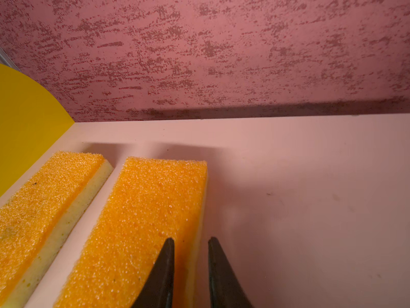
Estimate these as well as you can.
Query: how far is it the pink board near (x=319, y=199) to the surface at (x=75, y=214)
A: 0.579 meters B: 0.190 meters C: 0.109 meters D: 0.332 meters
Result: B
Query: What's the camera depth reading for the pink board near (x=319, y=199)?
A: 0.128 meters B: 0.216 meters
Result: A
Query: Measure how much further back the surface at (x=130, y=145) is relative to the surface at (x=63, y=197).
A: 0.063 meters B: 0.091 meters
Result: A
